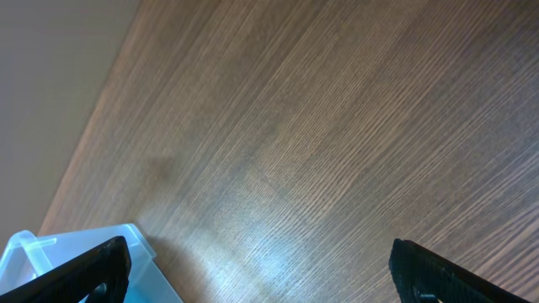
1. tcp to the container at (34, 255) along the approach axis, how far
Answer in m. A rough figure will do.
0.14 m from the fingertips.
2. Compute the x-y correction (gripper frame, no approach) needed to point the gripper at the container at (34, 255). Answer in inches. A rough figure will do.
You'd move 10 in left and 6 in down.
